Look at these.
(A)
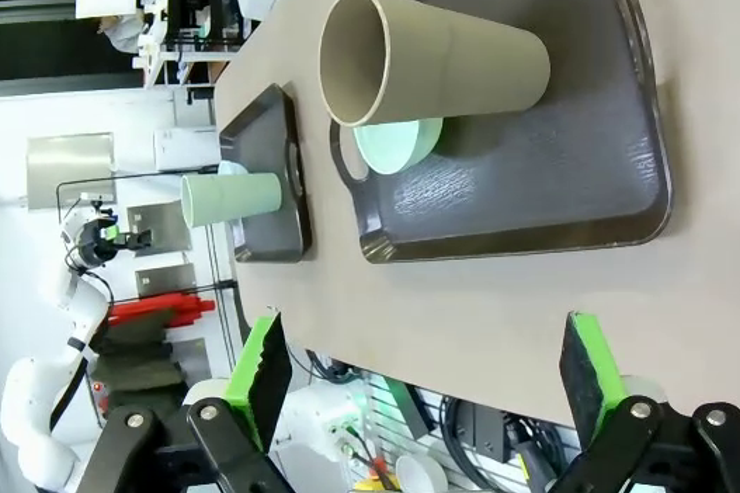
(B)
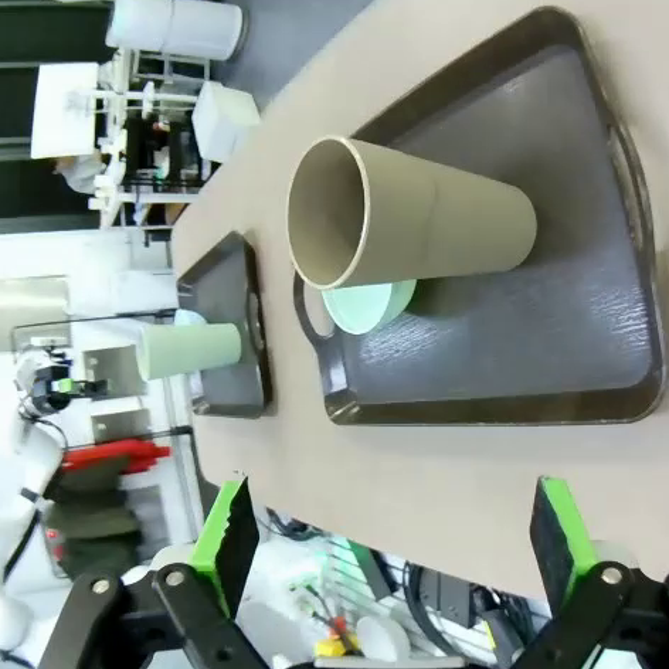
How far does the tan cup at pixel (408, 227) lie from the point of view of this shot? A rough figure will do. 27 centimeters
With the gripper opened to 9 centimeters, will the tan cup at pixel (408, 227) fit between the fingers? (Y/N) Y
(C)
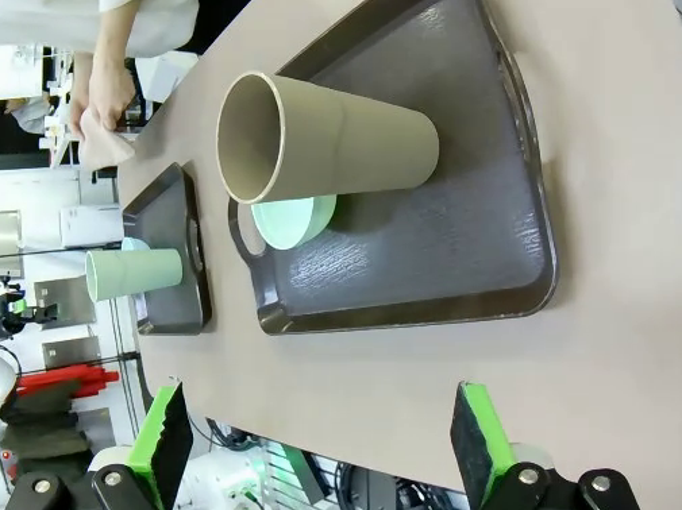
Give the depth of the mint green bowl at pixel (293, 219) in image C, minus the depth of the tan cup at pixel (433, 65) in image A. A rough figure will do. 17 centimeters
